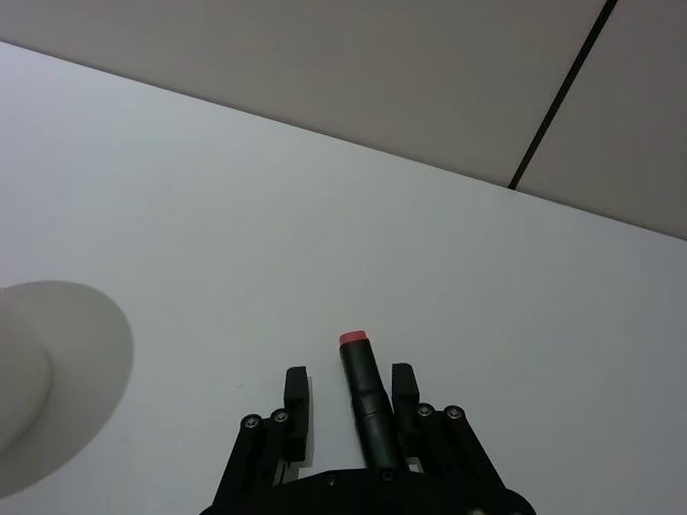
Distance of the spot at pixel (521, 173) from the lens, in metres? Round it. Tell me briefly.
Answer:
Depth: 0.26 metres.
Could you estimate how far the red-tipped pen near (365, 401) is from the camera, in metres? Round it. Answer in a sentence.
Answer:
It's about 0.16 metres away.
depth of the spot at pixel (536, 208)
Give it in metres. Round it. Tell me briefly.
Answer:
0.23 metres, roughly.
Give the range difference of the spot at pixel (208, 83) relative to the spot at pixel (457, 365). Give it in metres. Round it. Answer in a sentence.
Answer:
The spot at pixel (208, 83) is farther by 0.10 metres.
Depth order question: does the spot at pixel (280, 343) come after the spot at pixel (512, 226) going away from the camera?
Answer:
Nope
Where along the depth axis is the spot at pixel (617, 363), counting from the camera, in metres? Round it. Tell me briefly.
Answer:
Somewhere near 0.20 metres.
